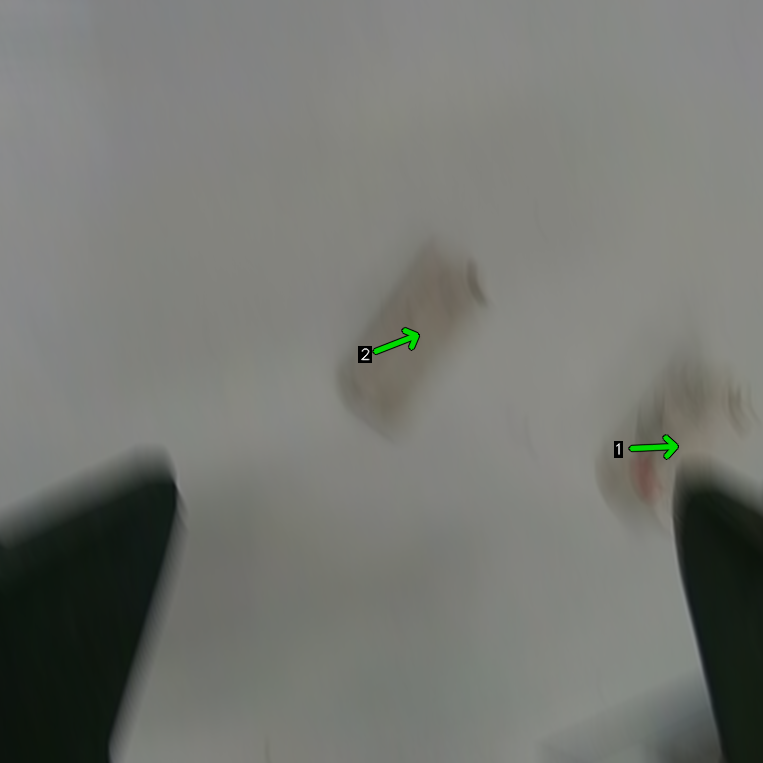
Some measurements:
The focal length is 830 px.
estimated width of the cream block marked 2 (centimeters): 2
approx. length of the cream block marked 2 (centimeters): 5
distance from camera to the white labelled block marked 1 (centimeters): 29
